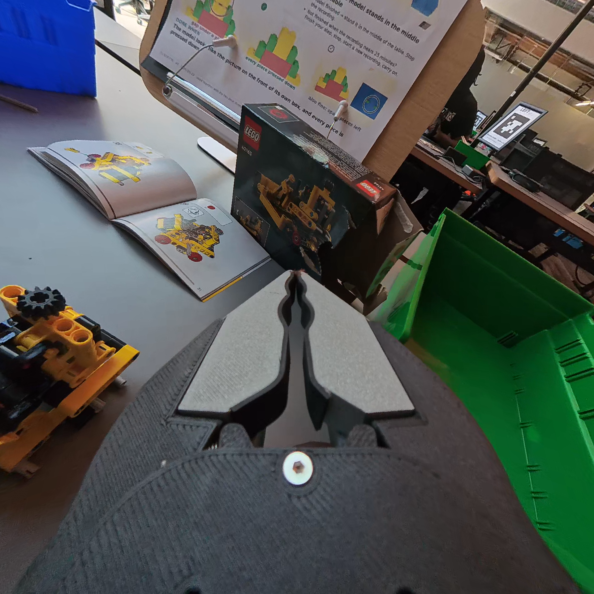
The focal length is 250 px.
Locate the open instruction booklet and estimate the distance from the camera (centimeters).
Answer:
(144,205), 24.9 centimeters

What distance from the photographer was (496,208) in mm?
1644

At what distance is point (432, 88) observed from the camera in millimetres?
250

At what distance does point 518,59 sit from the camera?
14.776ft

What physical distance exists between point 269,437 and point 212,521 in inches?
5.32

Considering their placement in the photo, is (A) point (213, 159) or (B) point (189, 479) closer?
(B) point (189, 479)

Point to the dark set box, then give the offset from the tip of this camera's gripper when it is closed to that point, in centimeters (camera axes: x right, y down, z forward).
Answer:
(305, 199), offset (0.8, -6.9, 6.0)

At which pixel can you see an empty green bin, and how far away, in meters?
(498,353), 0.337 meters

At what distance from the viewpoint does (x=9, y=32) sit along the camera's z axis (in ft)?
0.88

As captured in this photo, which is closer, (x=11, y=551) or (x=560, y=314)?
(x=11, y=551)

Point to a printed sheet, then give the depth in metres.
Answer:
(289, 58), 0.270 metres

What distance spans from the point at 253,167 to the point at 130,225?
12.1cm

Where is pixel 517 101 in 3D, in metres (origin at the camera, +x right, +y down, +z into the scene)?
(4.073, -3.621, 4.604)

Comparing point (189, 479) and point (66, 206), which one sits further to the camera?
point (66, 206)

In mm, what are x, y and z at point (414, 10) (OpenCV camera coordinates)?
(113, -276, 240)

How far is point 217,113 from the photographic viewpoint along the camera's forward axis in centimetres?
28.8

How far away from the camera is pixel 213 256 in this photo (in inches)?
9.50

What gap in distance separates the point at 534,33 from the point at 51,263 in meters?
7.40

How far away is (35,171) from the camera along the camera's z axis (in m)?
0.23

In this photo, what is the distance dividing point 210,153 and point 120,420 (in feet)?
1.35

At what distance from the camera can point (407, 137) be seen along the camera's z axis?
0.865 feet
